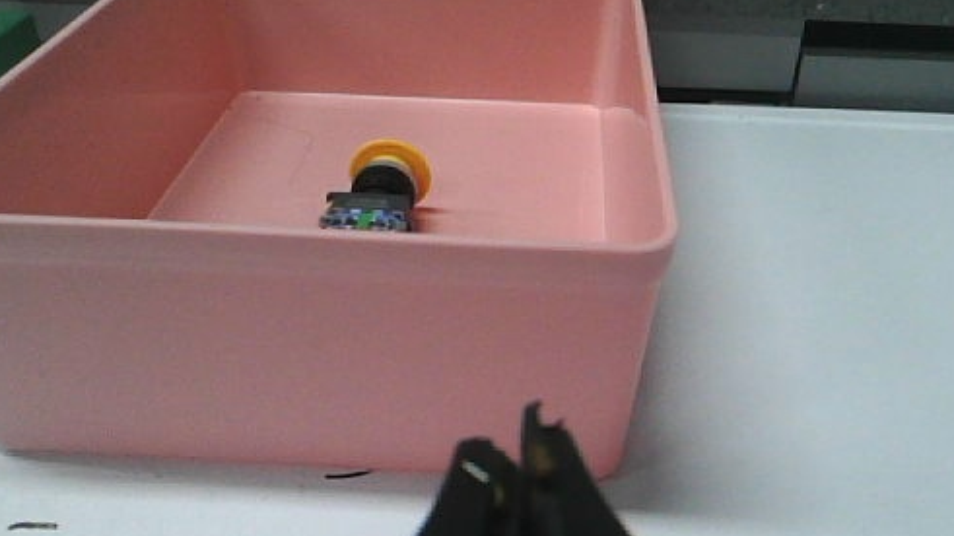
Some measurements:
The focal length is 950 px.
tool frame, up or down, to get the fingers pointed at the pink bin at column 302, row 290 down
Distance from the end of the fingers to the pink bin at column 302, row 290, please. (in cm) 17.3 cm
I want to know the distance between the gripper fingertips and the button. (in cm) 32.2 cm
